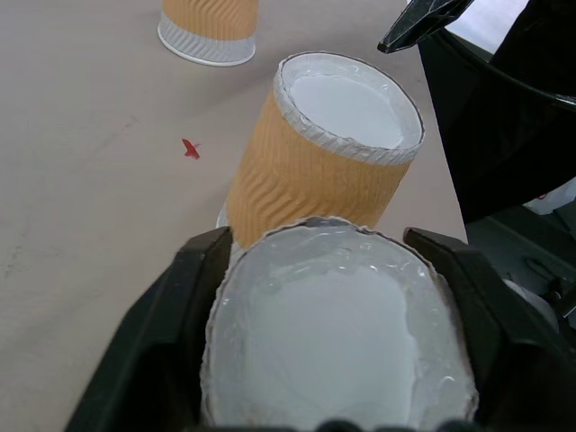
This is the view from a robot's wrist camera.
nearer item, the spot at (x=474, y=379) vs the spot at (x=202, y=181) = spot at (x=474, y=379)
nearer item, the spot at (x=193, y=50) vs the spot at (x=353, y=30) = spot at (x=193, y=50)
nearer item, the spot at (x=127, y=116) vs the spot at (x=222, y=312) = spot at (x=222, y=312)
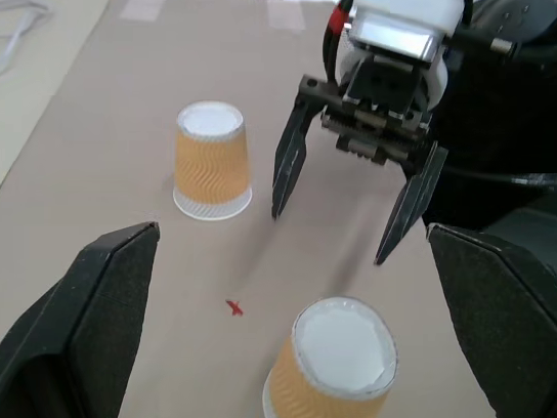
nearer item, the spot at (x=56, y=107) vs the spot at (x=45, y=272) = spot at (x=45, y=272)
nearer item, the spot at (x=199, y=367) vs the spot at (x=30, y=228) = spot at (x=199, y=367)
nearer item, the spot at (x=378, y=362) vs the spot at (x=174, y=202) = spot at (x=378, y=362)
